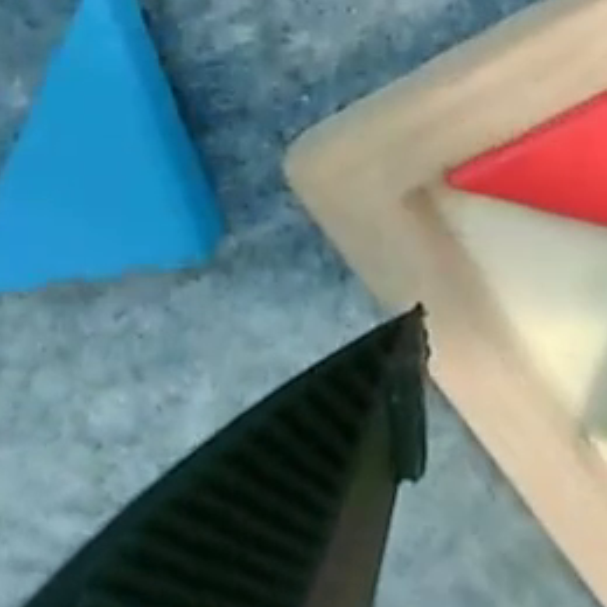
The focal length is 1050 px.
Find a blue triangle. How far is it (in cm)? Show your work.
Location: (101, 194)
Edges: (24, 125), (217, 213)
Size in the image = √((217 − 24)² + (213 − 125)²) = 212 px
Physical size ≈ 2.3 cm
Depth = focal length × physical size ÷ size in the image = 1050 × 2.3 ÷ 212 = 11.4 cm
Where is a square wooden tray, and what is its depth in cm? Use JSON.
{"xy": [542, 398], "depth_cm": 13.7}
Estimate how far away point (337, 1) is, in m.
0.12
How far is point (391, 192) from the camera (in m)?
0.12
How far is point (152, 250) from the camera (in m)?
0.12
